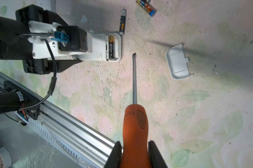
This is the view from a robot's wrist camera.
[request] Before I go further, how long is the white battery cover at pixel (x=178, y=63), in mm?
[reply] 58
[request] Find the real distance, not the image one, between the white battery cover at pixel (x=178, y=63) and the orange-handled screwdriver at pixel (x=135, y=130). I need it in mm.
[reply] 161
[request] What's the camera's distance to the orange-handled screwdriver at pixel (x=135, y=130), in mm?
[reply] 82
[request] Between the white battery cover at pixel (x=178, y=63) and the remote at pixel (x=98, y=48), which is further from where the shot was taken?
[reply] remote
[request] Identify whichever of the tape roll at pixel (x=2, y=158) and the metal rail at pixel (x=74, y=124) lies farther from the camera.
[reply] tape roll
